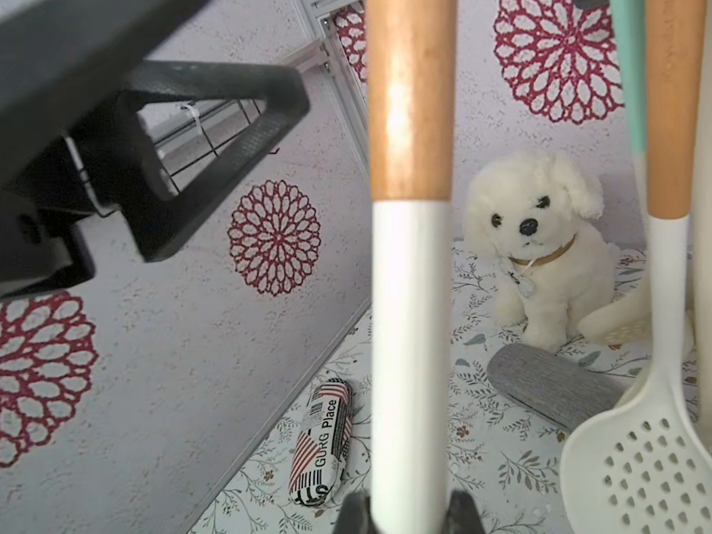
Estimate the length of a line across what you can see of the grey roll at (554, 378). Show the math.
Real size ≈ 6.5 cm
Opposite edges: (540, 414), (564, 357)
Size in pixels = √((564 − 540)² + (414 − 357)²) = 62 px
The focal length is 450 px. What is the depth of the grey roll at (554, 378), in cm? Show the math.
Distance from the camera = focal length × real size / size in pixels = 450 × 6.5 / 62 = 47.2 cm
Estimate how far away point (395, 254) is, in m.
0.069
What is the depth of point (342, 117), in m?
0.811
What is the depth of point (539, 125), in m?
0.657
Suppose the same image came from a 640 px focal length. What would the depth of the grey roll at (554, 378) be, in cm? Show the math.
Distance from the camera = focal length × real size / size in pixels = 640 × 6.5 / 62 = 67.1 cm
